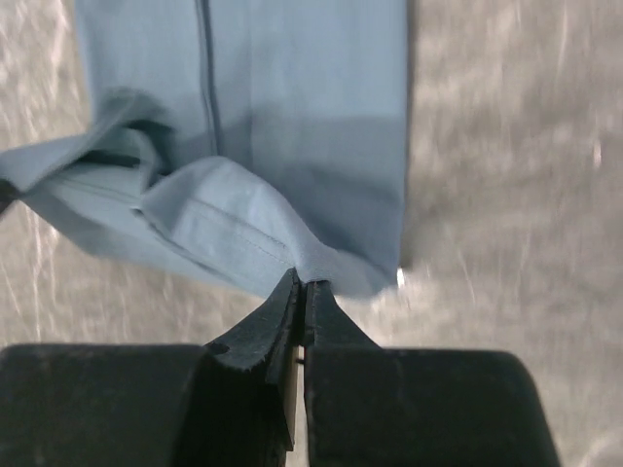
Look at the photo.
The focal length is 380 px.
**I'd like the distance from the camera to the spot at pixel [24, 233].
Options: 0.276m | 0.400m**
0.400m

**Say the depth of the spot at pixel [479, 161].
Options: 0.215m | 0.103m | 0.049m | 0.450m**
0.215m

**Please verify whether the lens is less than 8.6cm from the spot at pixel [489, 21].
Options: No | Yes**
No

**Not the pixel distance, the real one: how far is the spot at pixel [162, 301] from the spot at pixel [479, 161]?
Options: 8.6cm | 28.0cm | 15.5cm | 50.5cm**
28.0cm

